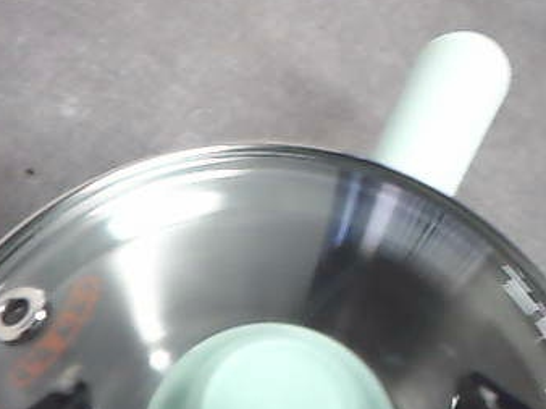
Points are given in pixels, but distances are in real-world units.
(1) The spot at pixel (285, 196) to the spot at pixel (78, 25), how far? A rough figure will do. Answer in a sentence.
Solution: The actual distance between the spot at pixel (285, 196) and the spot at pixel (78, 25) is close to 252 millimetres.
(2) Looking at this photo, what's the depth of the spot at pixel (141, 210)? A rough figure will do. Answer in a sentence.
Solution: The camera is separated from the spot at pixel (141, 210) by 178 millimetres.
(3) How far does the camera sit from the spot at pixel (285, 196)? A rough figure will do. Answer in a sentence.
Solution: The estimated depth of the spot at pixel (285, 196) from the camera is 185 millimetres.
(4) How far away does the spot at pixel (78, 25) sit from the point where this was shot? A rough figure will do. Answer in a sentence.
Solution: Relative to the camera, the spot at pixel (78, 25) sits at a depth of 393 millimetres.
(5) Using depth, how far is the spot at pixel (432, 244) from the spot at pixel (99, 167)? A rough figure will do. Answer in a sentence.
Solution: The actual distance between the spot at pixel (432, 244) and the spot at pixel (99, 167) is close to 212 millimetres.
(6) Can you estimate how far the spot at pixel (275, 198) is from the spot at pixel (538, 29)? A rough figure will do. Answer in a sentence.
Solution: The segment joining the spot at pixel (538, 29) and the spot at pixel (275, 198) has a length of 286 millimetres.
(7) The spot at pixel (538, 29) or the spot at pixel (99, 167), which one's closer? Answer in a sentence.
Solution: Comparing how far the spot at pixel (99, 167) and the spot at pixel (538, 29) are from the camera, the nearer is the spot at pixel (99, 167).
(8) The spot at pixel (275, 198) is less than 100 millimetres from camera, true?
Solution: No.
